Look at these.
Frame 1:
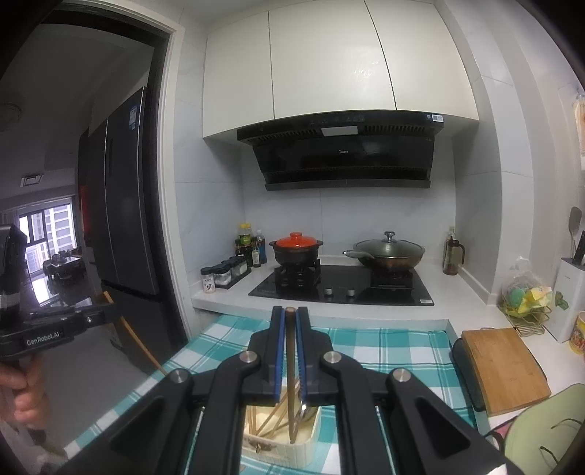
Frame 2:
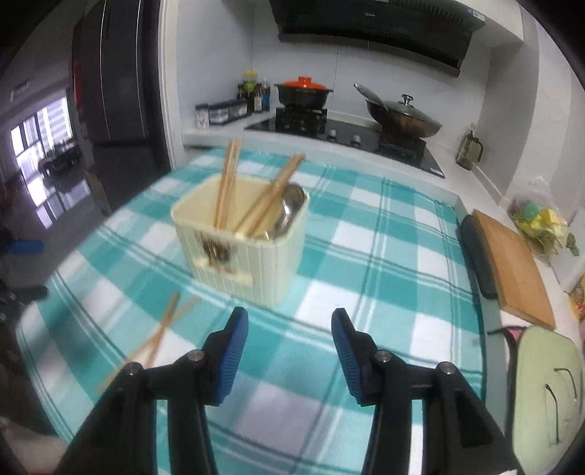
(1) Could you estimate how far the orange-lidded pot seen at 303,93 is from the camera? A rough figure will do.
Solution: 71 centimetres
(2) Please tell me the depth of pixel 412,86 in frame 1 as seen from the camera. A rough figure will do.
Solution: 60 centimetres
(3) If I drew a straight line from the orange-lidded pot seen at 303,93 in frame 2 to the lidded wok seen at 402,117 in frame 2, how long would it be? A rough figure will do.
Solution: 39 centimetres
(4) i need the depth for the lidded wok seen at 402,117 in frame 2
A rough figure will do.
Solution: 58 centimetres
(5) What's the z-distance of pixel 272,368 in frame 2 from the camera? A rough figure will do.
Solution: 25 centimetres
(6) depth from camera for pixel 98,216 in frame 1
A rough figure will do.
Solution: 103 centimetres
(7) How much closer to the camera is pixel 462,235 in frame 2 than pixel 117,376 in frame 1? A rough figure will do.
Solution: 77 centimetres
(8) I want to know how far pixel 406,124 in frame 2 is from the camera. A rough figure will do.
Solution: 60 centimetres
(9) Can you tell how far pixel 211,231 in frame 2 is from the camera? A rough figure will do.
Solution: 23 centimetres
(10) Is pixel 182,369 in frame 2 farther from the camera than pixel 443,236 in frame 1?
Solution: No
